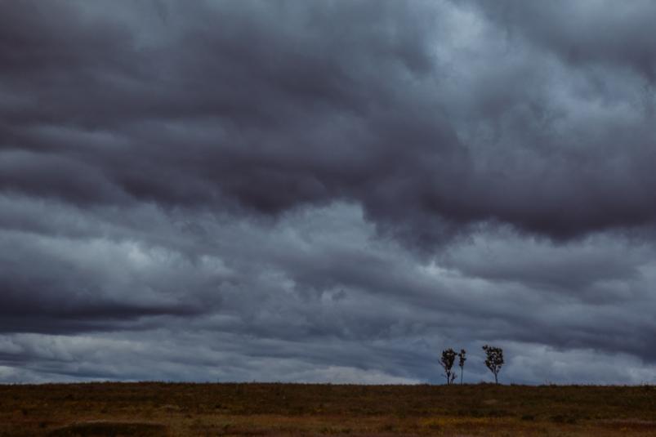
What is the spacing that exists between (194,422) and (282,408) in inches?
732

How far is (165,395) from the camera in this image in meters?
79.4

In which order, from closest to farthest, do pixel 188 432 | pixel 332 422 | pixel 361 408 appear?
pixel 188 432 → pixel 332 422 → pixel 361 408

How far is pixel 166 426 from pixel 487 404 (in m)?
41.3

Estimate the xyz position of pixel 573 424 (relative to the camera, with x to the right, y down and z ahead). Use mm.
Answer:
(21023, 17600, 55531)

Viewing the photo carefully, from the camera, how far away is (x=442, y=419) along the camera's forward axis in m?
58.4

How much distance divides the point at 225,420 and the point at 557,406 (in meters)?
38.2

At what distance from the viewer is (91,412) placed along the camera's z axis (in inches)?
2419

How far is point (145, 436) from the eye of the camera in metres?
43.8

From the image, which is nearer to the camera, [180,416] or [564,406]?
[180,416]

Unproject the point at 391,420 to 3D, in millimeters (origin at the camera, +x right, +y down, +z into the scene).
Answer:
(5711, 18086, 58219)

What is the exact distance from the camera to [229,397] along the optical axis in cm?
7994

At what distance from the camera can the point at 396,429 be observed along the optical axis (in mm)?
49312

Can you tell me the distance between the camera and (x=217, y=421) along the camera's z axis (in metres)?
54.8

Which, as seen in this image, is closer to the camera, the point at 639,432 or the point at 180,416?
the point at 639,432

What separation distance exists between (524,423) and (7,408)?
4901 cm

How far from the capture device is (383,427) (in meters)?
50.4

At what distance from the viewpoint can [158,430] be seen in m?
45.7

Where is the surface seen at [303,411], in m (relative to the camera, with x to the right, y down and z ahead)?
(-2.54, 19.98, 67.31)

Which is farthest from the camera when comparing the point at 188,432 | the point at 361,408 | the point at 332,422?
the point at 361,408

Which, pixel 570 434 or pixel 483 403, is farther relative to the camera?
pixel 483 403

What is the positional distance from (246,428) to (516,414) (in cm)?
2923

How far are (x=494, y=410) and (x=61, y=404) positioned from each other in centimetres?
4529
